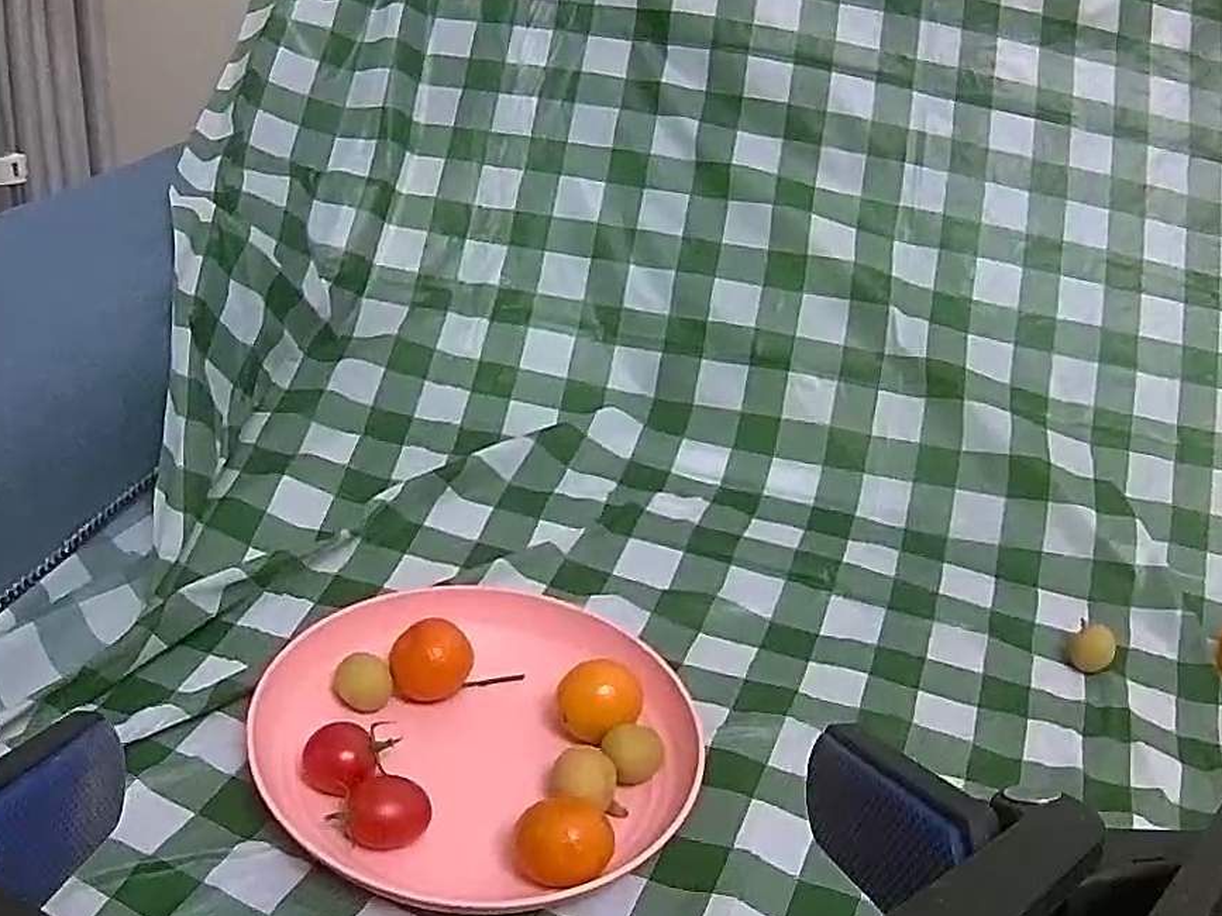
I'm about to grab the pink plate at (481, 753). How wide is it? Use inches. Just the number.
7.9
Out of the small orange fruit at (434, 657) and the green-and-white checked cloth at (849, 262), which is closer in?
small orange fruit
Distance of the pink plate at (481, 753) from the lens? Use inches. Just the number.
18.5
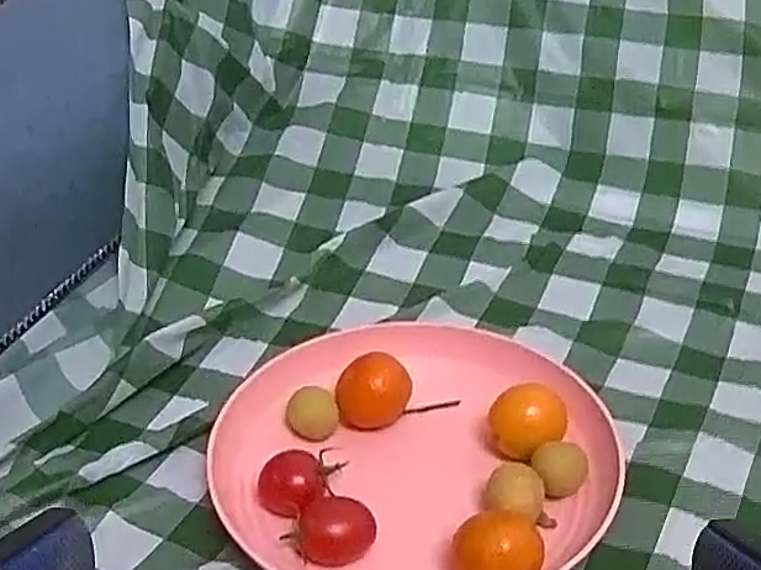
I'm about to grab the small orange fruit at (373, 394). How wide is it? Use inches. Just the number.
1.6
Out of the green-and-white checked cloth at (749, 32) and the small orange fruit at (373, 394), which is closer in?
small orange fruit
Distance of the pink plate at (419, 471) from the lens? Use inches. Just the number.
18.0
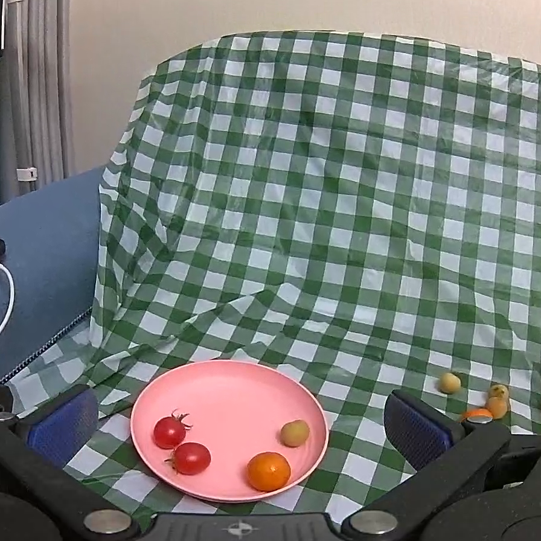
Out of the green checked cloth at (365, 217) and the pink plate at (238, 404), which is closer in?
pink plate
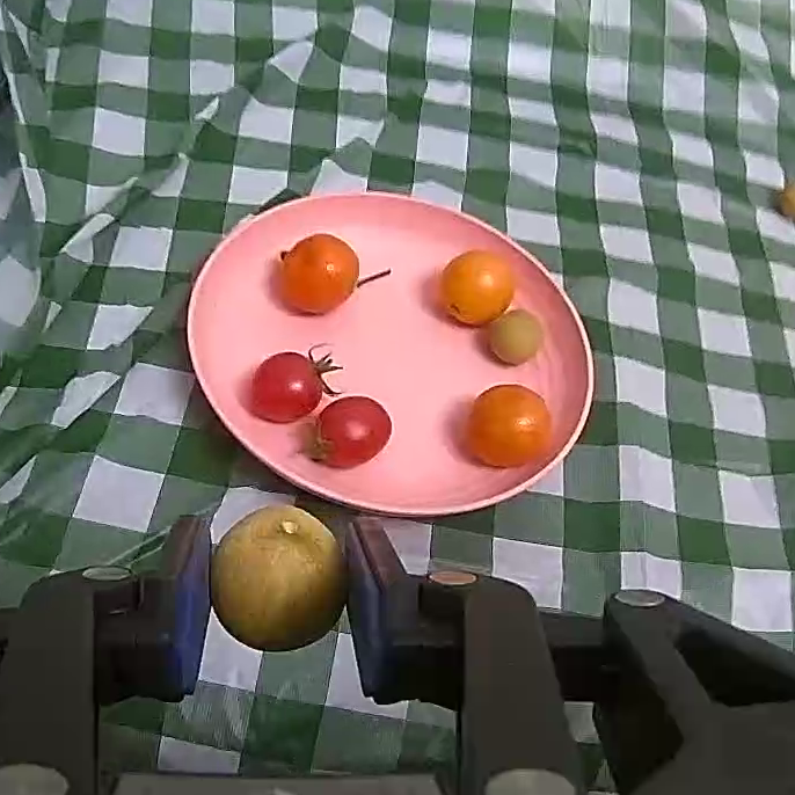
Out of the pink plate at (398, 351) and the yellow-green round fruit at (276, 576), which is closer in?
yellow-green round fruit
